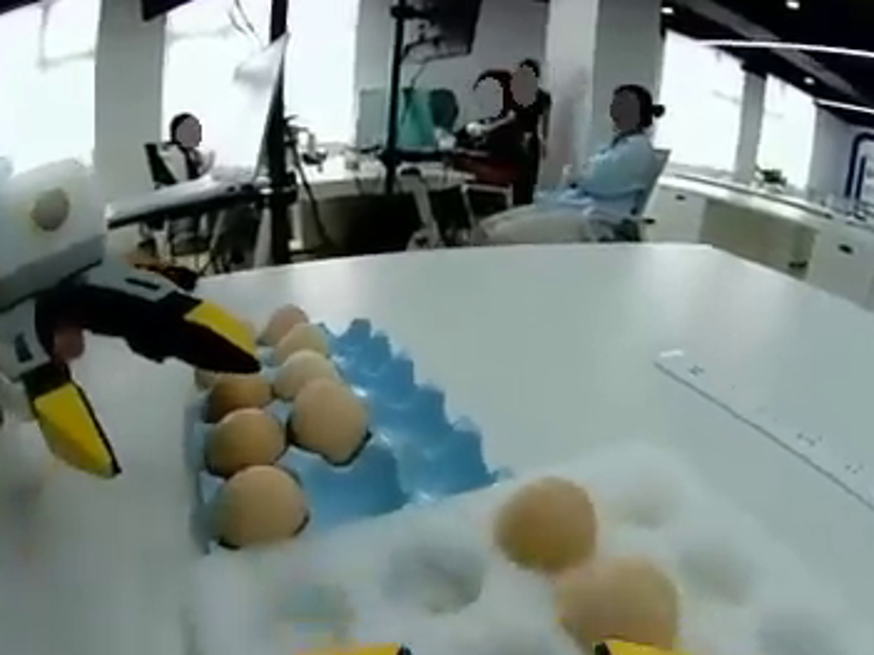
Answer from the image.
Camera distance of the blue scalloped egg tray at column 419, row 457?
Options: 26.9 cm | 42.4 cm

26.9 cm

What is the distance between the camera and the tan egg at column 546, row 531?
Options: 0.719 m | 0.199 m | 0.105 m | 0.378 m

0.199 m

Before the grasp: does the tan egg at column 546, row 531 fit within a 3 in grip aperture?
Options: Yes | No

Yes

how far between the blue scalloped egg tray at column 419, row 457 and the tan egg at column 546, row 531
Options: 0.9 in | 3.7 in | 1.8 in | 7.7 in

3.7 in

